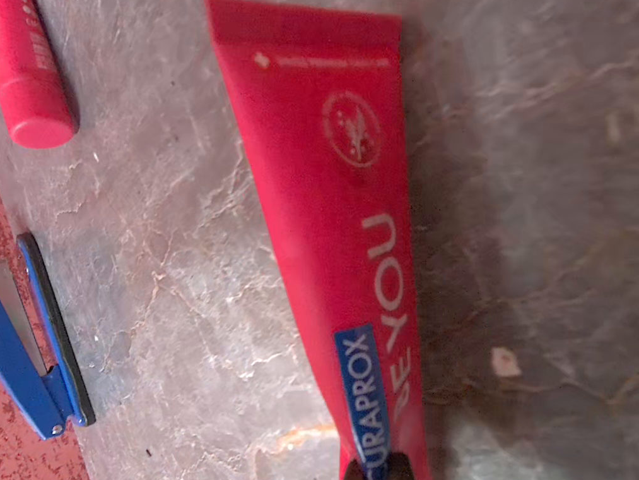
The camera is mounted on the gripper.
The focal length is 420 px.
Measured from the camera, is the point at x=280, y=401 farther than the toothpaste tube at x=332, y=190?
Yes.
